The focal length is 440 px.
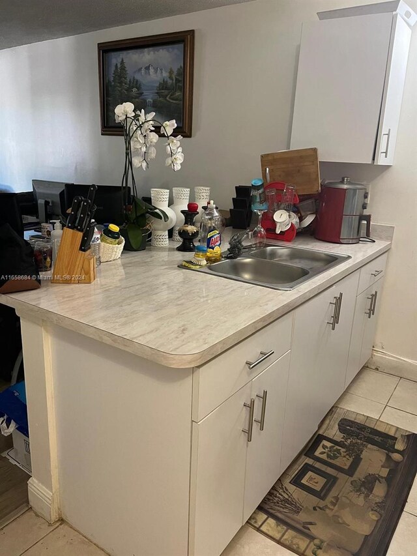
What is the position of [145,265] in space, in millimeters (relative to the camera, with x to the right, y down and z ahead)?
(-261, -51, 1820)

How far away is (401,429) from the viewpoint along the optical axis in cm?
217

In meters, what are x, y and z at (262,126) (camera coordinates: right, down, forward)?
(0.34, -0.96, 2.77)

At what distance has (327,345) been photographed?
191cm

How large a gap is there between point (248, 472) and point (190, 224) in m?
1.12

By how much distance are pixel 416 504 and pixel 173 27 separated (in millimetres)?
3072

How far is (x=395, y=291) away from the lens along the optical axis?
2.64m

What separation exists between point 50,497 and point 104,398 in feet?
1.76

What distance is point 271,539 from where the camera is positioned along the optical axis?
152 centimetres

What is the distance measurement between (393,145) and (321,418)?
4.85 ft

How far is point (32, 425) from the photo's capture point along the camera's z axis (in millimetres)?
1514

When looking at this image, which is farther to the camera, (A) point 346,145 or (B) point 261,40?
(B) point 261,40

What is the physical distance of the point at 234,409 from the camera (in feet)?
4.08

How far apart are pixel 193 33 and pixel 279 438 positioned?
258 cm

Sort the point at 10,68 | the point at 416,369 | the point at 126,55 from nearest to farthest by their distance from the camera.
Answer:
the point at 416,369
the point at 126,55
the point at 10,68

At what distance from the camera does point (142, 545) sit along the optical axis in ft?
4.32

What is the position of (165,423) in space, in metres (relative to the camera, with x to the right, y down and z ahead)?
(-0.11, 0.38, 1.16)

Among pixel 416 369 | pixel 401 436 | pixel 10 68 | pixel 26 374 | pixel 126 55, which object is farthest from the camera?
pixel 10 68

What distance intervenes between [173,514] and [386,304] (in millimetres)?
1969

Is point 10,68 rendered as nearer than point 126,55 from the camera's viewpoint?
No

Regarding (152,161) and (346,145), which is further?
(152,161)

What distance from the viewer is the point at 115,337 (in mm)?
1120

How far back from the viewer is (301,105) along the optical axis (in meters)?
2.35
